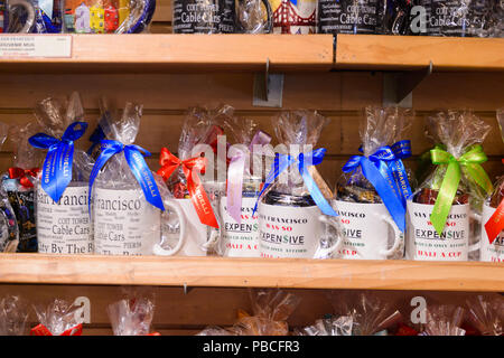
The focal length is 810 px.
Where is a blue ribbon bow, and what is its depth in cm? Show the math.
Location: (380, 181)
Edges: (363, 156), (404, 229)
Apparent span = sqrt((404 - 363)**2 + (229 - 156)**2) = 84 px
True span ~ 11.2 cm
Depth = focal length * true span / apparent span = 810 * 11.2 / 84 = 108.0 cm
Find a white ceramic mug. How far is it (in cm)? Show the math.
Location: (129, 223)
Edges: (93, 213), (183, 236)
Apparent span = sqrt((183 - 93)**2 + (236 - 213)**2) = 93 px
True span ~ 12.2 cm
Depth = focal length * true span / apparent span = 810 * 12.2 / 93 = 106.3 cm
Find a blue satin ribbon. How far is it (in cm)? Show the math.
Location: (305, 175)
Edges: (271, 166), (336, 214)
Apparent span = sqrt((336 - 271)**2 + (214 - 166)**2) = 81 px
True span ~ 10.7 cm
Depth = focal length * true span / apparent span = 810 * 10.7 / 81 = 107.0 cm
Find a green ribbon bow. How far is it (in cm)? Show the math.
Location: (455, 179)
Edges: (432, 225), (475, 145)
Apparent span = sqrt((475 - 432)**2 + (225 - 145)**2) = 91 px
True span ~ 12.0 cm
Depth = focal length * true span / apparent span = 810 * 12.0 / 91 = 106.8 cm
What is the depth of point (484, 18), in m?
1.062
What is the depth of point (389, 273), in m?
1.036
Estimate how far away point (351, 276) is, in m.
1.034
